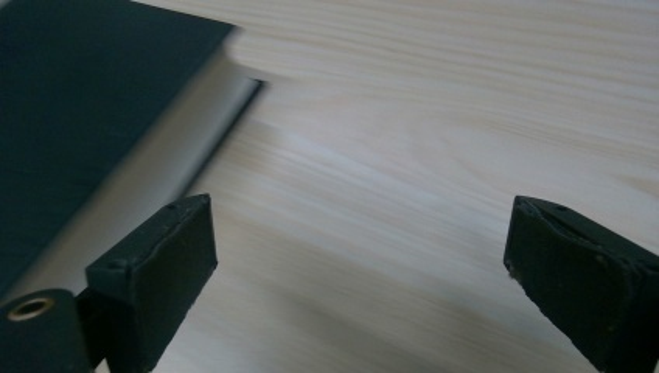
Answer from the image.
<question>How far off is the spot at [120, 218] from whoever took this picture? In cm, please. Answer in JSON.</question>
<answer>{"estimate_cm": 12.3}</answer>
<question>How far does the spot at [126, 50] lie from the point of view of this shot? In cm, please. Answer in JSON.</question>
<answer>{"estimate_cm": 14.2}</answer>
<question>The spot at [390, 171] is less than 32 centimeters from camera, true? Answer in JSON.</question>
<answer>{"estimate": true}</answer>
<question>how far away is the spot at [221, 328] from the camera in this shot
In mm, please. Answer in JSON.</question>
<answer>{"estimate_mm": 120}</answer>
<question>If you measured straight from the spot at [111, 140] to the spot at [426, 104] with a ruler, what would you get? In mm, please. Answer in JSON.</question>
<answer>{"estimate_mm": 129}</answer>
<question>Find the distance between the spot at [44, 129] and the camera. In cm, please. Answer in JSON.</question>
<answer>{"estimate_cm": 12.6}</answer>
